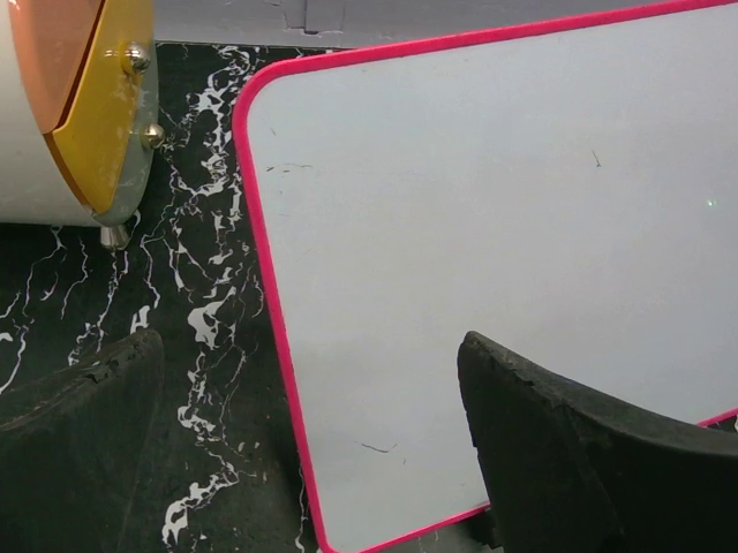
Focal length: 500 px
What's the depth to pixel (732,174)?
31.4 centimetres
Where along the depth axis is pixel (90,123), counting from the camera?
29.4 centimetres
How far away from the viewer does pixel (618,368) sit?
34.1 centimetres
